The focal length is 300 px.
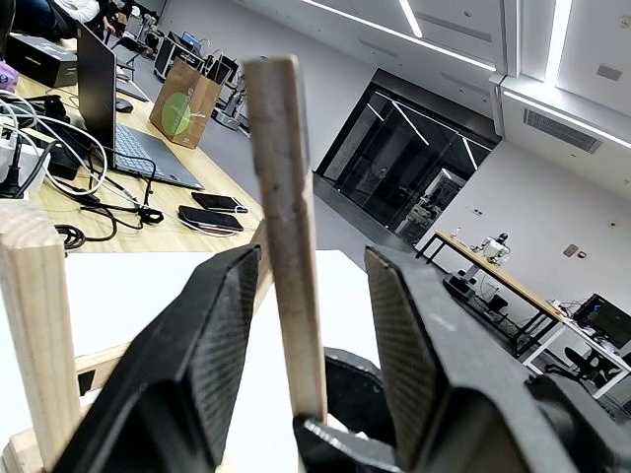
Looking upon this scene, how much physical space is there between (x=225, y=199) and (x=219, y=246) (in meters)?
0.280

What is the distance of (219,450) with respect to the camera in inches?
2.66

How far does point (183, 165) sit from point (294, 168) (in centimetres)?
103.2

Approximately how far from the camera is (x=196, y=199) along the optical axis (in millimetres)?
820

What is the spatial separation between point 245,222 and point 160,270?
1.333 feet

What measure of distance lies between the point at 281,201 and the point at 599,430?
0.151 meters

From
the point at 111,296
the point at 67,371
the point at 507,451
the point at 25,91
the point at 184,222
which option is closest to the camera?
the point at 507,451

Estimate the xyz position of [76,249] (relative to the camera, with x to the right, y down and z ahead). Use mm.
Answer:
(-354, 9, 446)

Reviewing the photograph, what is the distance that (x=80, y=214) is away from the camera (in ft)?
1.709

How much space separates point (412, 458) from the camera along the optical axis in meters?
0.066

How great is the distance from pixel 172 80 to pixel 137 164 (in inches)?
22.60

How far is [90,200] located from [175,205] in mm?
199

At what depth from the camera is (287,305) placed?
80 millimetres

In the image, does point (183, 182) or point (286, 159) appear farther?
point (183, 182)

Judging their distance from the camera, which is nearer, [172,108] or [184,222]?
[184,222]

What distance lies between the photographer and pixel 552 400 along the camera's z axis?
5.23 inches

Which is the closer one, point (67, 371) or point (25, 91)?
point (67, 371)

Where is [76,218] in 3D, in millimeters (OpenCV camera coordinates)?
(-401, -43, 506)

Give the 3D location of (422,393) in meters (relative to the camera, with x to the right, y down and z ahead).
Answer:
(0.022, 0.030, 0.060)

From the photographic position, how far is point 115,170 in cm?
71.5

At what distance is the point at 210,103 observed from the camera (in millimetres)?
1166

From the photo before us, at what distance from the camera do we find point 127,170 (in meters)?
0.733

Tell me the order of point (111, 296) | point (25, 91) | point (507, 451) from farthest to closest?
point (25, 91), point (111, 296), point (507, 451)
